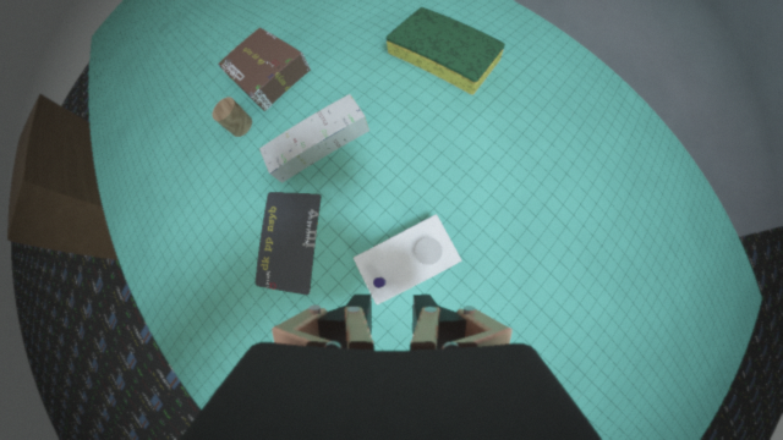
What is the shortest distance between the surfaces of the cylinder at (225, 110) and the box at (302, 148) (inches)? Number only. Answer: 2
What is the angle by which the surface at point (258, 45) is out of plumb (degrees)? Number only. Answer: 90
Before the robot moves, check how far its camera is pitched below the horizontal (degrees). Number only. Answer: 78
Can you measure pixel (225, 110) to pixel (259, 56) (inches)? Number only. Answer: 3
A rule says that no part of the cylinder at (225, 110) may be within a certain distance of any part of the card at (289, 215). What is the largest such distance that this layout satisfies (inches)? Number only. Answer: 3
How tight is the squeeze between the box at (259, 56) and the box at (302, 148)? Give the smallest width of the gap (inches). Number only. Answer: 2
